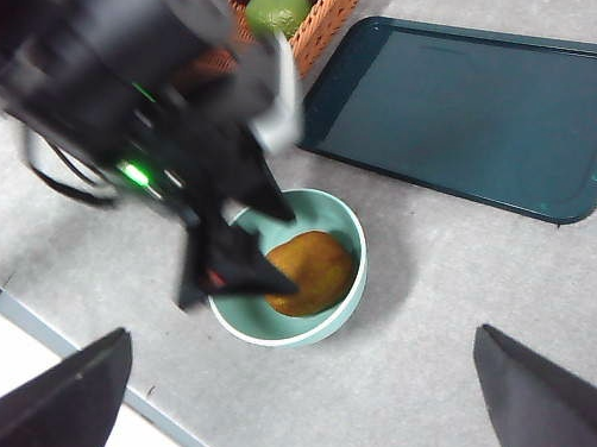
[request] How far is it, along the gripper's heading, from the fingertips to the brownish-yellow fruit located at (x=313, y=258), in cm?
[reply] About 23.9 centimeters, forward only.
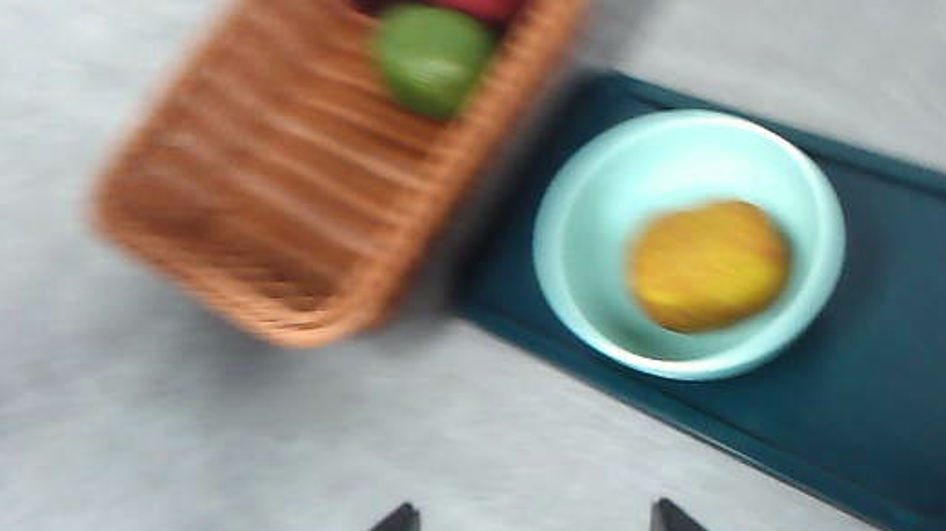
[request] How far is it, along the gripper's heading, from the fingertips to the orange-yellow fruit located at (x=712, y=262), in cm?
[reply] About 22.8 centimeters, forward only.
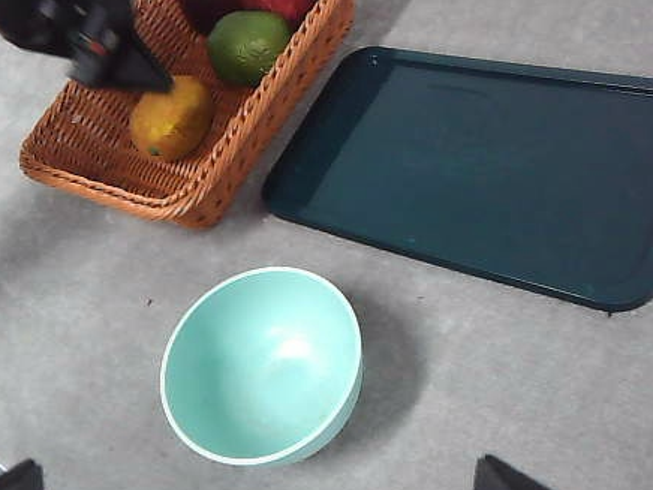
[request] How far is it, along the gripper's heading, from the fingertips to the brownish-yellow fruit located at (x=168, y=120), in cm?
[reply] About 43.1 centimeters, forward only.
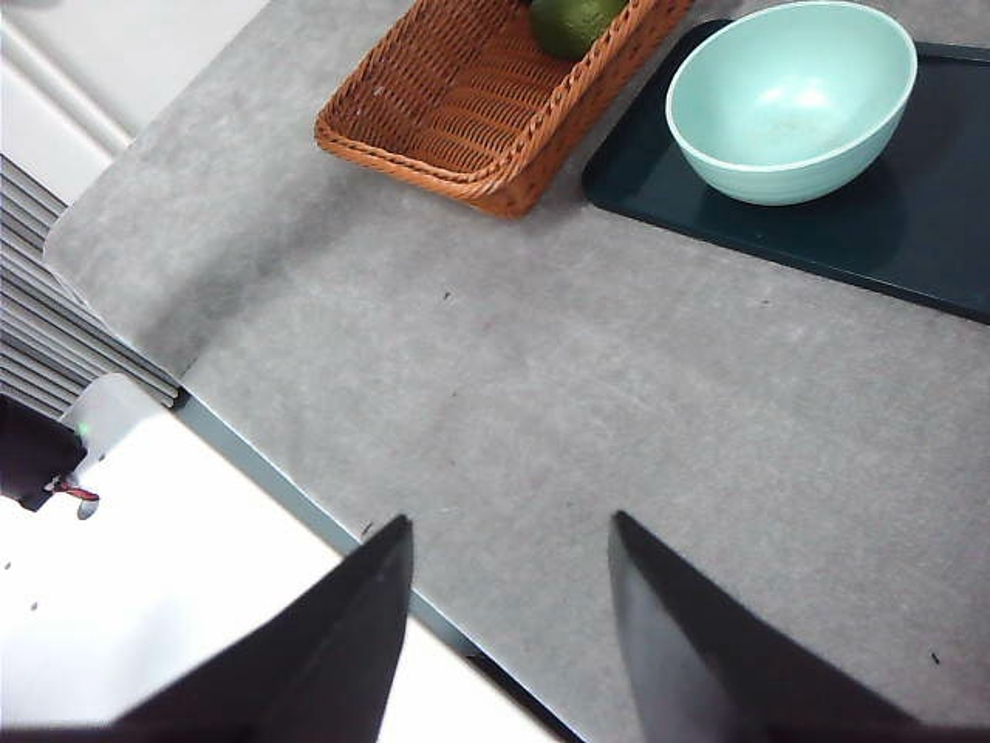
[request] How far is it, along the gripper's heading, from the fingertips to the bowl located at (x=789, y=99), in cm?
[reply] About 33.3 centimeters, forward only.
